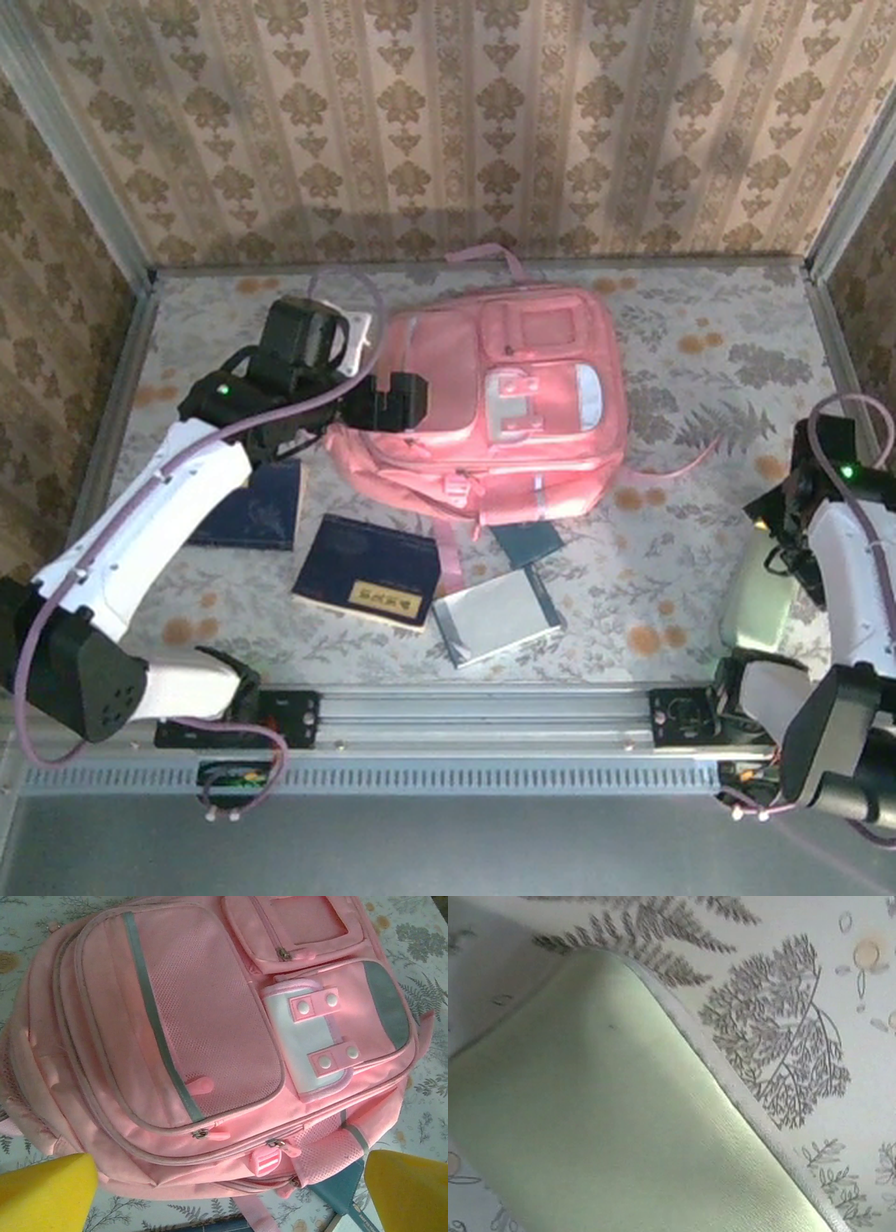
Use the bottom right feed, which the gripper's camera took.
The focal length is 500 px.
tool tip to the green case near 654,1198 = 1.6 inches
